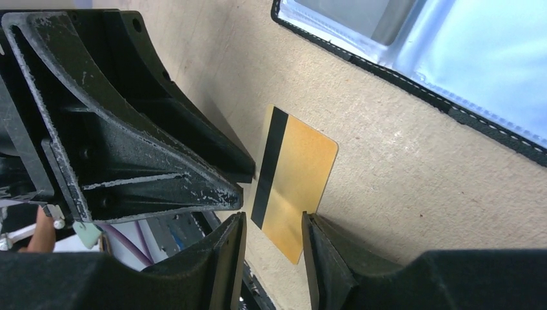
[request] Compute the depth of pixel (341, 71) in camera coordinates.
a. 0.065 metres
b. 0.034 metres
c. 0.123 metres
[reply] c. 0.123 metres
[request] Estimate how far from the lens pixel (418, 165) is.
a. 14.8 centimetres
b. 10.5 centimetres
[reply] b. 10.5 centimetres
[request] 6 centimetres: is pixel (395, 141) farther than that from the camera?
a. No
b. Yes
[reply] b. Yes
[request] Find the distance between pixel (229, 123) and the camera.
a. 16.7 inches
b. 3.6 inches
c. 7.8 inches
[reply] c. 7.8 inches
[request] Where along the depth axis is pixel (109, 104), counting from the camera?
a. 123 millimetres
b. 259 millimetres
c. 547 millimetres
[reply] a. 123 millimetres
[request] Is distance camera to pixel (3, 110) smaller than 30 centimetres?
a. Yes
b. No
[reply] a. Yes
